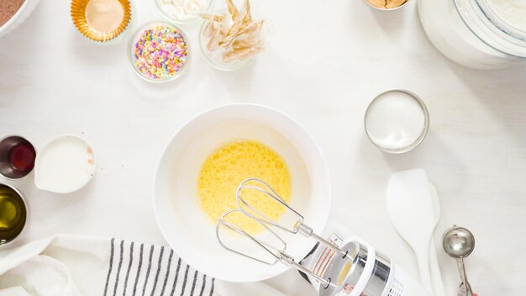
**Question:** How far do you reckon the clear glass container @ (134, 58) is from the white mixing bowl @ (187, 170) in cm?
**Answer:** 15.4

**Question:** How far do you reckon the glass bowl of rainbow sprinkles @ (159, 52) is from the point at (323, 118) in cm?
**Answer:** 22.0

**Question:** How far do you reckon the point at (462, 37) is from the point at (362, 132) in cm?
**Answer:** 17.1

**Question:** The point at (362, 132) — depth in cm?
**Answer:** 103.5

